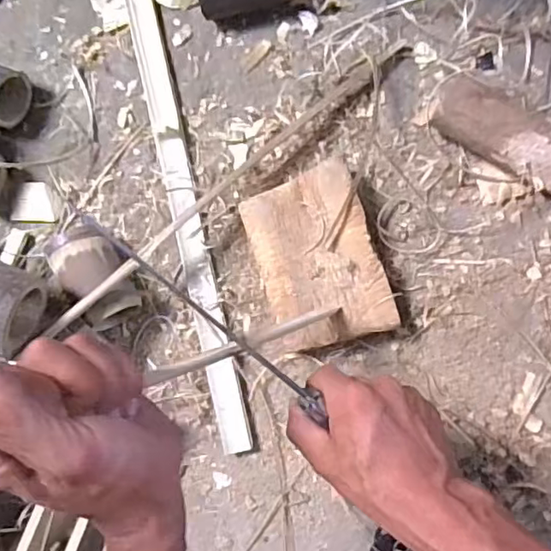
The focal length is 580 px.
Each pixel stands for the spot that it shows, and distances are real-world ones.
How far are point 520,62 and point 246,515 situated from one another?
0.523 metres

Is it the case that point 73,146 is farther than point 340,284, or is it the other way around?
point 73,146

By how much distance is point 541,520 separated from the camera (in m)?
0.536

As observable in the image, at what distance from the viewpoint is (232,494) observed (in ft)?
1.901

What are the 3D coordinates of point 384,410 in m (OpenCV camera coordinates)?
(0.068, 0.086, 0.363)

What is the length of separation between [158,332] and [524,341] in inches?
14.38

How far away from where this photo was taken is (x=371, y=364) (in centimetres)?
58.2

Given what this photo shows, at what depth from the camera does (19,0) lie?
67.4cm

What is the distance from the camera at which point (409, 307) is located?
1.899 feet

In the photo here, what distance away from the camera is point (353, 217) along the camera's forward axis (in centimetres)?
55.8

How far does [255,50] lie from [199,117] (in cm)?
9.1

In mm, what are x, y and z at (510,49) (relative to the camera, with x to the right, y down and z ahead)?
(227, -217, 593)

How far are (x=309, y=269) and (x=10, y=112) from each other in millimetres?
381

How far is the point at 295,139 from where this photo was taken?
60.9 cm

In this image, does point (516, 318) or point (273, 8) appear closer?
point (516, 318)

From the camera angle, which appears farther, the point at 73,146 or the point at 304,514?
the point at 73,146

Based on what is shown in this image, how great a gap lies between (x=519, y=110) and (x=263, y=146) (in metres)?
0.240

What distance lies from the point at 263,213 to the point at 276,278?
0.211 ft

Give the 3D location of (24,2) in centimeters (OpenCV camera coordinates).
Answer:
(-28.9, -30.9, 67.4)

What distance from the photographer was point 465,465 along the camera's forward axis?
21.82 inches

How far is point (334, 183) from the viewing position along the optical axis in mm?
560
